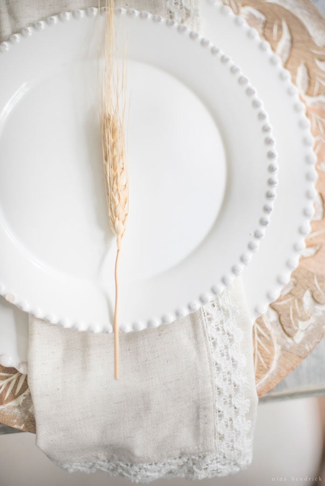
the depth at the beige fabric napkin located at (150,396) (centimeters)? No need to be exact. 43 cm.
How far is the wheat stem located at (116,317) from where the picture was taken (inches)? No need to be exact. 17 in.
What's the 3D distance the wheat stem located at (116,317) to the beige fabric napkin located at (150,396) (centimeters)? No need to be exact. 7 cm.
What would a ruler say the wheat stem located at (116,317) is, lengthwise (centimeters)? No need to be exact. 10 cm.
